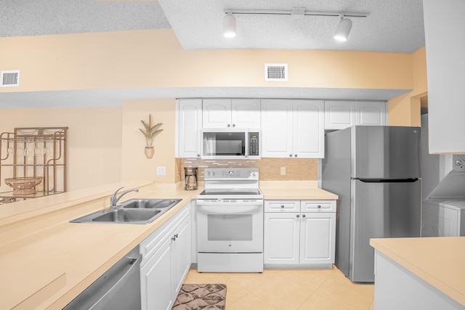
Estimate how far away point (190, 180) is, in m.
3.080
